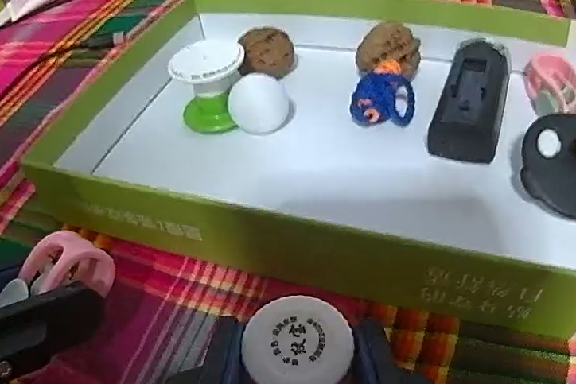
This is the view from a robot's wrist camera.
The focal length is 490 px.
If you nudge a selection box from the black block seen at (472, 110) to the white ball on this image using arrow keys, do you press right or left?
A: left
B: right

A

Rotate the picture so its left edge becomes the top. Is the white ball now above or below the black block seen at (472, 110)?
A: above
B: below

A

